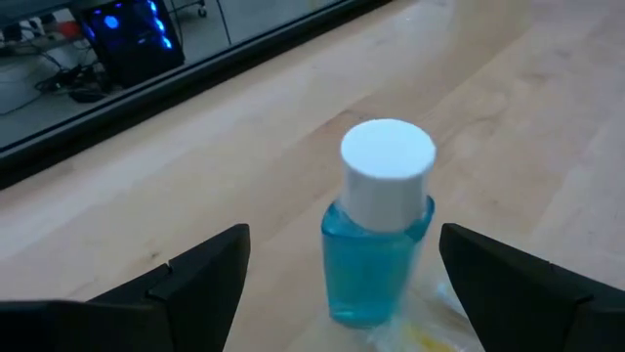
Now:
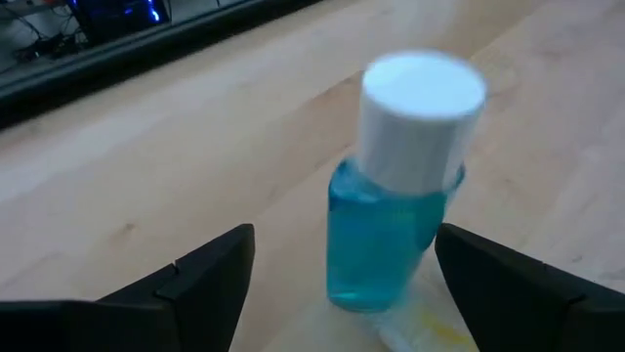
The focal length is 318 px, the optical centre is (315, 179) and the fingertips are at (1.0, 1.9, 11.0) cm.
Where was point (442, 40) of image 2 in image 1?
[435, 67]
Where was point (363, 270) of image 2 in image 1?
[355, 291]
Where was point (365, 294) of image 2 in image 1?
[361, 312]
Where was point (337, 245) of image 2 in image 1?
[331, 271]
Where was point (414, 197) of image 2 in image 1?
[391, 233]
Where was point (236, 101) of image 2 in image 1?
[245, 135]
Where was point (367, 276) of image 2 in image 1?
[359, 296]
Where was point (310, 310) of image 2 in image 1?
[313, 326]
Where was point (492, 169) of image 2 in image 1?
[479, 191]
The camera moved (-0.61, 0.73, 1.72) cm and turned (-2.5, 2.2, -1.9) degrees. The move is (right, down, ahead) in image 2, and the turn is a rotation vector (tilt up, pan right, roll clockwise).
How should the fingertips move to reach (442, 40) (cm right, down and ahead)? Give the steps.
In image 1: (435, 67)
Lens distortion: small
Corrected for the turn = (435, 67) rotated by (2.5, -2.2, 1.9) degrees = (427, 57)
Shift in y = 57 - 40 = 17 px
Pixels from centre = 57 - 179 = -122 px
Depth = (focal length * move down - pixels from centre * move ahead) / shift = (318 * 0.73 - (-122) * 1.72) / 17 = (232.14 - (-209.84)) / 17 = 441.98 / 17 = 26.0 cm
Right of the camera ≈ 10.6 cm
Down from the camera ≈ -11.5 cm
From the fingertips = (right, down, depth) - fingertips = (10.6, -11.5, 26.0) - (1.0, 1.9, 11.0) = (9.6, -13.4, 15.0) cm
Between the fingers? no
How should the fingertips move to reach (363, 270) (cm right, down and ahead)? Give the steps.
In image 1: (355, 291)
Lens distortion: small
Corrected for the turn = (355, 291) rotated by (2.5, -2.2, 1.9) degrees = (339, 276)
Shift in x = 339 - 363 = -24 px
Pixels from centre = 339 - 315 = 24 px
Depth = (focal length * move right - pixels from centre * move ahead) / shift = (318 * (-0.61) - 24 * 1.72) / (-24) = (-193.98 - 41.28) / (-24) = -235.26 / (-24) = 9.8 cm
Right of the camera = (x - centre x) * depth / focal length = (363 - 315) * 9.8 / 318 = 1.5 cm
Down from the camera = (y - centre y) * depth / focal length = (270 - 179) * 9.8 / 318 = 2.8 cm
From the fingertips = (right, down, depth) - fingertips = (1.5, 2.8, 9.8) - (1.0, 1.9, 11.0) = (0.5, 0.9, -1.2) cm
Between the fingers? yes
